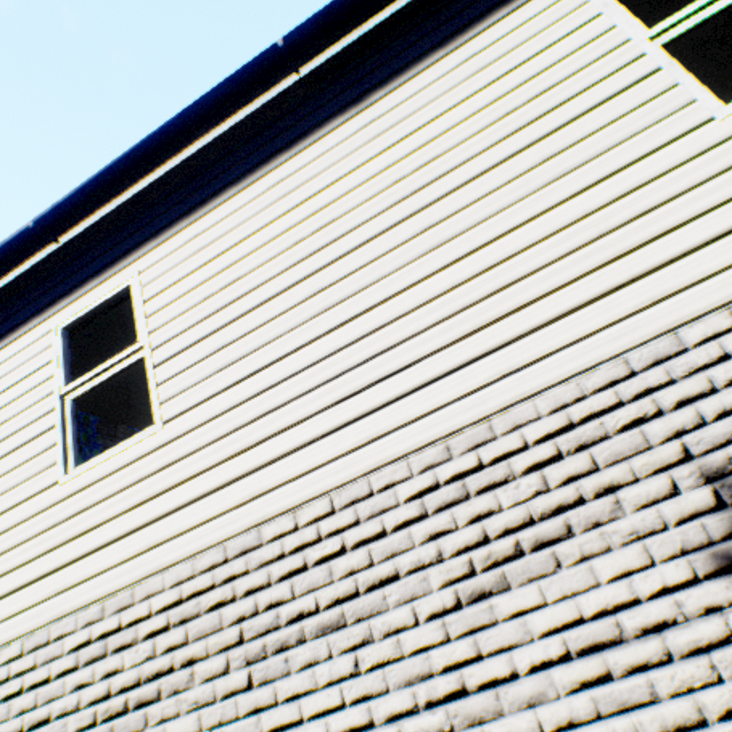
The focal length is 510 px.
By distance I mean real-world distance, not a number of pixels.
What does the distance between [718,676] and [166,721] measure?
2841mm

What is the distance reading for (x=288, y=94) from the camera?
4.34 metres

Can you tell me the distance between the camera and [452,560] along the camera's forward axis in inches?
105

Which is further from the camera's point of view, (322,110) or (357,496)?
(322,110)

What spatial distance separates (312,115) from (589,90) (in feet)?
6.96

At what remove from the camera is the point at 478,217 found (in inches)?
131

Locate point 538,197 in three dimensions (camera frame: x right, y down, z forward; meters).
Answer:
(1.05, -1.04, 3.21)

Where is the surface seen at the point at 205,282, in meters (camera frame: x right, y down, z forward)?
(-1.30, -0.67, 4.10)

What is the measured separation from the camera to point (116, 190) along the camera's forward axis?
4520 millimetres

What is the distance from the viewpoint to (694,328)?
8.56 ft

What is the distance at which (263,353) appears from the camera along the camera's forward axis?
362 centimetres

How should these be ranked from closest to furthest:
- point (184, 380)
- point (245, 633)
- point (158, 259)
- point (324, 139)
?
1. point (245, 633)
2. point (184, 380)
3. point (324, 139)
4. point (158, 259)

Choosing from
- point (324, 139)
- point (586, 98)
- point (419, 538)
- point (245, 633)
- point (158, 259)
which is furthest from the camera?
point (158, 259)

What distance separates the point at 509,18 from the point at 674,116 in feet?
5.00

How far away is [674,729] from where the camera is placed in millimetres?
2111

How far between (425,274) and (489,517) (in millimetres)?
1541

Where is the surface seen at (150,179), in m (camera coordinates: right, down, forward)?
(-1.95, -1.68, 4.60)

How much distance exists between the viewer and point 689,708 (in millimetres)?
2118

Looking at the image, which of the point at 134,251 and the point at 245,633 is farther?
the point at 134,251

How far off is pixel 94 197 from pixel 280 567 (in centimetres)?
361

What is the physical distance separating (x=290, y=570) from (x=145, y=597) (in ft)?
3.57

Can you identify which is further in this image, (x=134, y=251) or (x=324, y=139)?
(x=134, y=251)

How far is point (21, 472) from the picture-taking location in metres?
4.17
